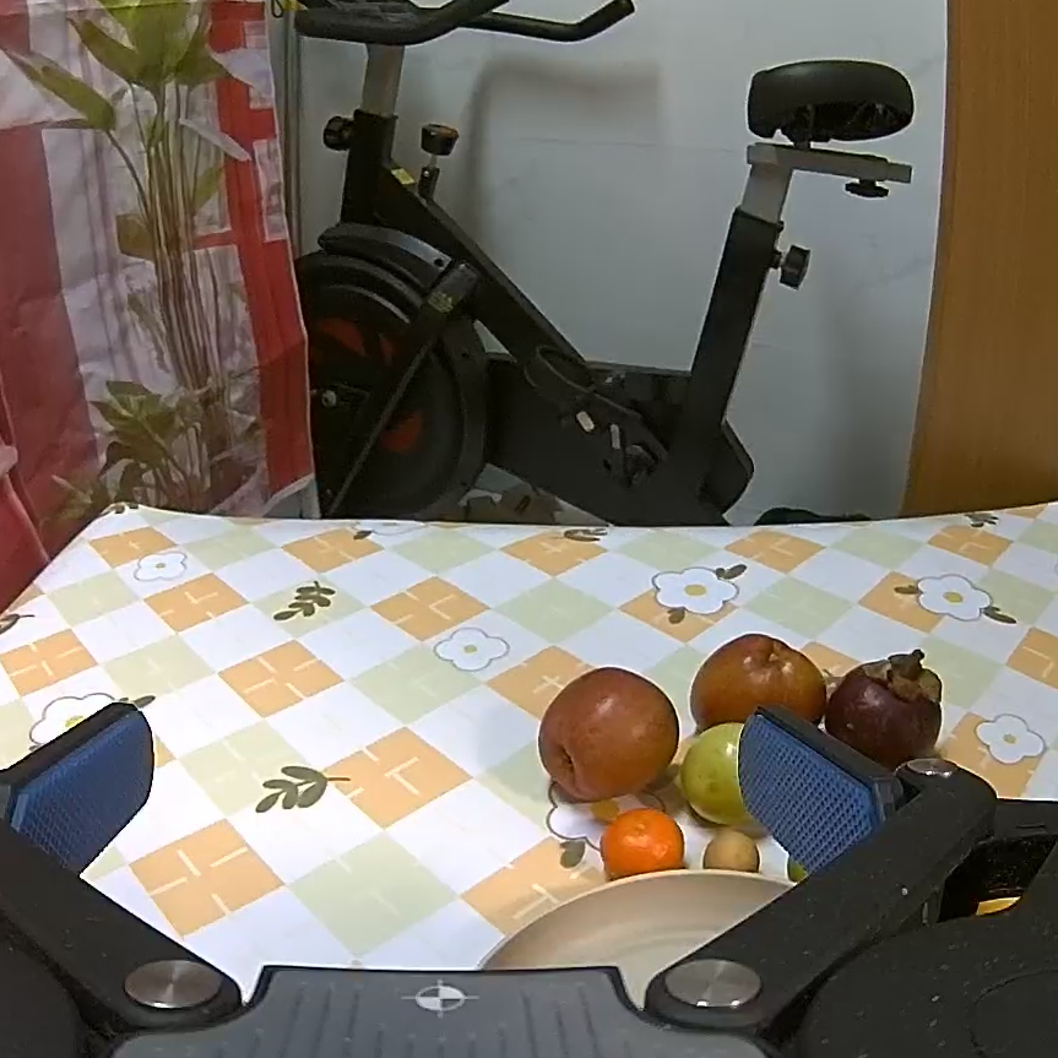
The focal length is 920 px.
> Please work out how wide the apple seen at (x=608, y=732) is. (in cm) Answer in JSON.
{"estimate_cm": 6.4}
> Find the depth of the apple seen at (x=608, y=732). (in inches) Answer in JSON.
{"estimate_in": 15.3}
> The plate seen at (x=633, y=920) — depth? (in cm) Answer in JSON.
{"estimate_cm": 33.4}
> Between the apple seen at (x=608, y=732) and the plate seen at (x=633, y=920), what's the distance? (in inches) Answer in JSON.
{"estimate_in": 3.4}
